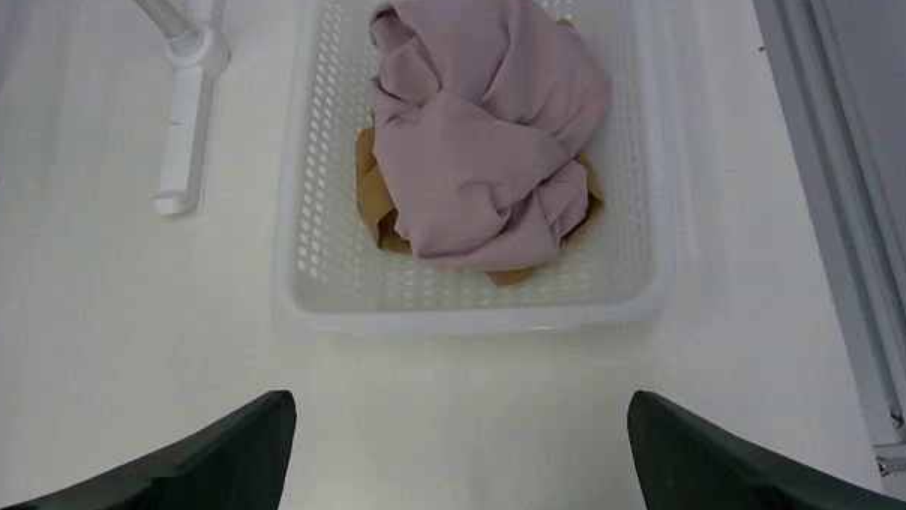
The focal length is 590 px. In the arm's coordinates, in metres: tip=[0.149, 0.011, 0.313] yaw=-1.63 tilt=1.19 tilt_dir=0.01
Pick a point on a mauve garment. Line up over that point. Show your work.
Mauve garment: pixel (488, 95)
Where the gripper would land: (533, 477)
Offset right in the image ≈ -0.013 m
Offset up in the image ≈ 0.245 m
Image right, in the arm's axes = (cos(yaw), sin(yaw)) = (cos(-1.63), sin(-1.63)) = (-0.059, -0.998)
Image up, in the arm's axes = (-sin(yaw), cos(yaw)) = (0.998, -0.059)
Move = offset right × image right + offset up × image up = -0.013 × (-0.059, -0.998) + 0.245 × (0.998, -0.059) = (0.245, -0.001) m
Target = tip + move = (0.149, 0.011) + (0.245, -0.001) = (0.394, 0.010) m
Distance to move = √(0.245² + (-0.001)²) = 0.245 m
Already lined up (within 0.02 m)? 0.245 ≥ 0.02, so no
